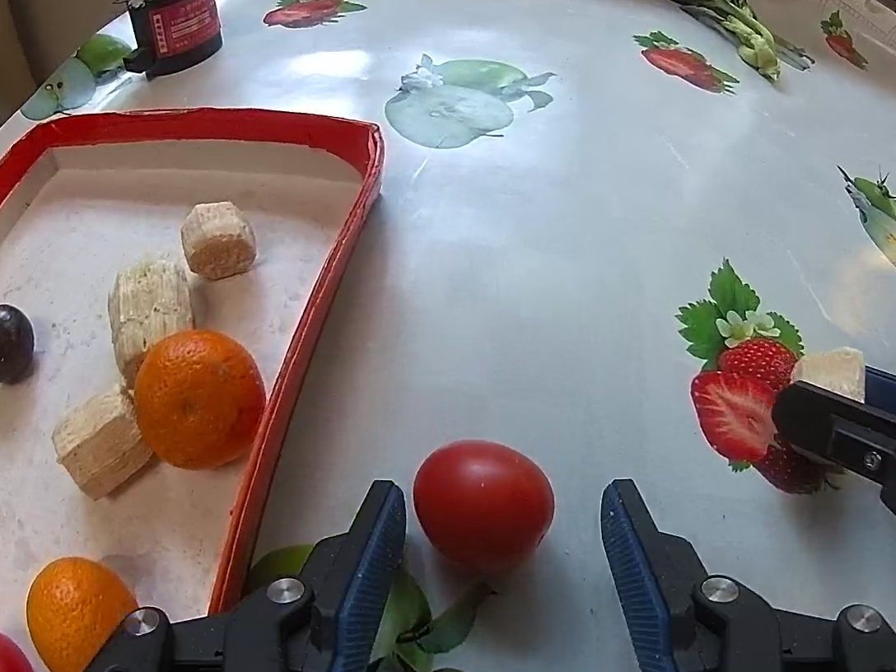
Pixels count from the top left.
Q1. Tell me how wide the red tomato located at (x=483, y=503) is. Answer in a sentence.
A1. The physical width of the red tomato located at (x=483, y=503) comes out to 3.2 centimetres.

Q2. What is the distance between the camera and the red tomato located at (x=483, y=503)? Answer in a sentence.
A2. The distance from the camera to the red tomato located at (x=483, y=503) is 10.8 centimetres.

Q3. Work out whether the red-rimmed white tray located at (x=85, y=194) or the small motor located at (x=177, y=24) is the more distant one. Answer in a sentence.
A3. Comparing the red-rimmed white tray located at (x=85, y=194) with the small motor located at (x=177, y=24), the object at greater depth is the small motor.

